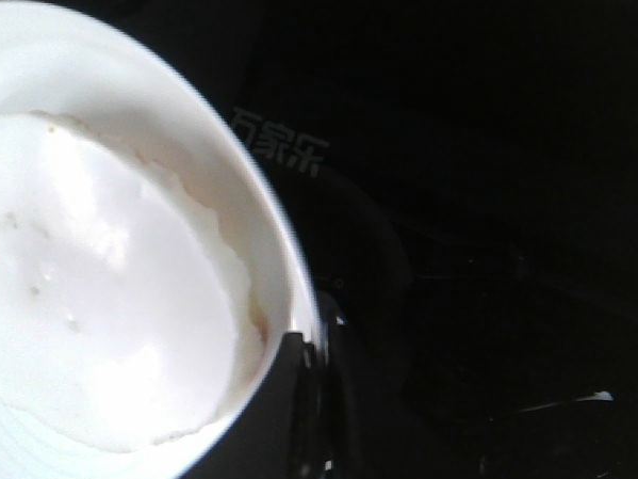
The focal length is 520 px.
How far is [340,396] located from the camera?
7.6 centimetres

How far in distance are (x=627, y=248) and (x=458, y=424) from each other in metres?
0.082

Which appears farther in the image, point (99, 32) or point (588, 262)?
point (588, 262)

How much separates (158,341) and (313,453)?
0.195 ft

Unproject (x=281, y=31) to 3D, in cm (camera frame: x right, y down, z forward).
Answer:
(-1.5, -8.4, 21.2)

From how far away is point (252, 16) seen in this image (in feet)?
0.708

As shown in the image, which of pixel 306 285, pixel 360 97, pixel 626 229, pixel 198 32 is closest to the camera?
pixel 306 285

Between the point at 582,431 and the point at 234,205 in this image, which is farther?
the point at 582,431

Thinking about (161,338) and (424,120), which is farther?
(424,120)

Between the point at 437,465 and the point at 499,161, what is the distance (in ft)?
0.486

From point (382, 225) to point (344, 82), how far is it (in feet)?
0.189

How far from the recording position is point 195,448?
12.5cm

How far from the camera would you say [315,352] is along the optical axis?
0.092 metres

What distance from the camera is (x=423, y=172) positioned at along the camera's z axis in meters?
0.194

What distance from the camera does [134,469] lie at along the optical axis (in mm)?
130

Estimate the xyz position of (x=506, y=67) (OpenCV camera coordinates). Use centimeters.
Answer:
(6.7, -6.1, 18.8)

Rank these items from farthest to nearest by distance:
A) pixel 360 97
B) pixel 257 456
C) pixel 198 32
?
1. pixel 198 32
2. pixel 360 97
3. pixel 257 456

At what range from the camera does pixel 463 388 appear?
0.188 metres

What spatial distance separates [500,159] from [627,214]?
4.5cm

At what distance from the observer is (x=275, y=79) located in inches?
8.31

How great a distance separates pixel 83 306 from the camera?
0.400 feet

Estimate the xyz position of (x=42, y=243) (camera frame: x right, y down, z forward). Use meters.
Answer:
(-0.064, 0.001, 0.121)

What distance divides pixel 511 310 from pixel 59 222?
0.145 meters
